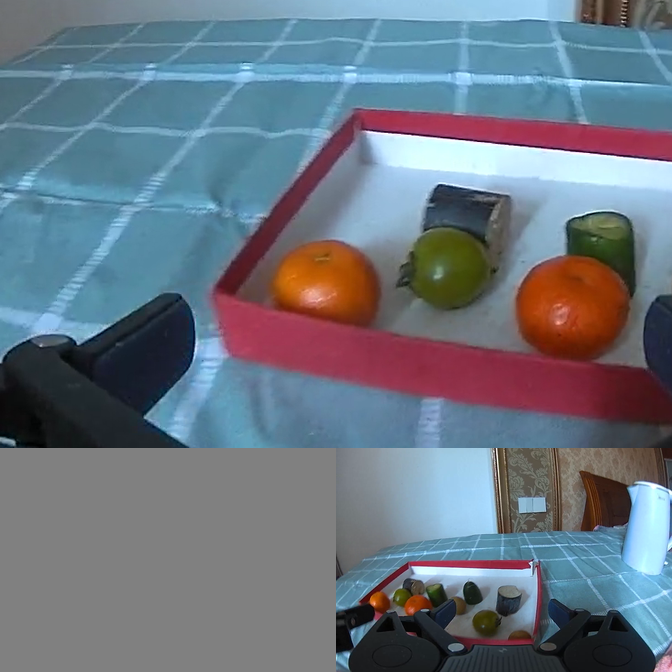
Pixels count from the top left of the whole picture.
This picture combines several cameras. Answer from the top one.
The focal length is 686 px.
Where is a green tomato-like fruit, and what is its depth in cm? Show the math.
Pixel: (449, 267)
Edge pixels: (411, 247), (484, 290)
Size in pixels = √((484 - 411)² + (290 - 247)²) = 85 px
Real size ≈ 3.5 cm
Depth = focal length × real size / size in pixels = 686 × 3.5 / 85 = 28.2 cm
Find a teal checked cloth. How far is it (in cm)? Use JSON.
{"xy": [71, 140], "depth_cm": 43.9}
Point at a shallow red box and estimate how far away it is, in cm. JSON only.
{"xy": [438, 360], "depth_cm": 22.6}
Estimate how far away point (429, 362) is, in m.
0.228
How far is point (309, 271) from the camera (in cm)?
25.6
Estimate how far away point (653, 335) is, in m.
0.128
